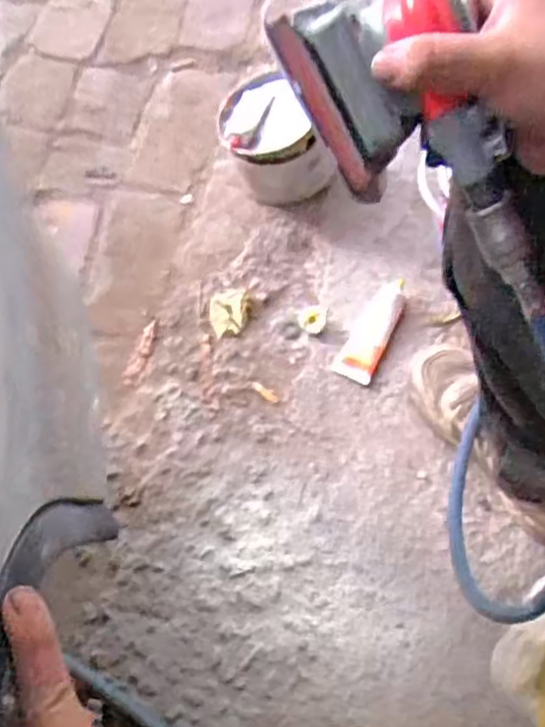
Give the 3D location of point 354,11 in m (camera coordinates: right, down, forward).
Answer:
(0.043, -0.179, 0.363)

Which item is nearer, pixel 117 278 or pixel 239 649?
pixel 239 649

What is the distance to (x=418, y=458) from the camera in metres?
0.85

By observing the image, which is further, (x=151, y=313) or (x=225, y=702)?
(x=151, y=313)

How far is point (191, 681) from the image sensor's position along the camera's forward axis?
2.599ft

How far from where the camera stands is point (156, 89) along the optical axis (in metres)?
1.15

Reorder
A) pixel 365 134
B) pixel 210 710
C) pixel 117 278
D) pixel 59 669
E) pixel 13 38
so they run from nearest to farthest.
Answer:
pixel 59 669 < pixel 365 134 < pixel 210 710 < pixel 117 278 < pixel 13 38

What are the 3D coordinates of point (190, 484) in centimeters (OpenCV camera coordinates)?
(-10.0, 15.4, 88.9)

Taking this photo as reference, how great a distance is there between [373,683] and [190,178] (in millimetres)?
749

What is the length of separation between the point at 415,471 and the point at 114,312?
47.1 cm

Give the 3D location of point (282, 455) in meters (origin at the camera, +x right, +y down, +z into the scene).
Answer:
(0.014, 0.119, 0.885)

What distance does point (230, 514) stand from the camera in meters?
0.86

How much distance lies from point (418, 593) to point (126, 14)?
103.6cm

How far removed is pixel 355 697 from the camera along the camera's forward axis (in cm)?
75.4

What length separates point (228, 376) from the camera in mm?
936

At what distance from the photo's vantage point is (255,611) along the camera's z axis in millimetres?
811

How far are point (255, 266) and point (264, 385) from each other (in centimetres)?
18.0

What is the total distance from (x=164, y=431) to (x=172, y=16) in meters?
0.73

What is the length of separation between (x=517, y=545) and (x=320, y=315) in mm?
391

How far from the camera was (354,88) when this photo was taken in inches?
14.69

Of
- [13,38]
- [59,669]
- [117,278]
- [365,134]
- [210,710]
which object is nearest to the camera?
[59,669]

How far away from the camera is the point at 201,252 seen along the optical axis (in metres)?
1.02

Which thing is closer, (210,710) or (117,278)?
(210,710)
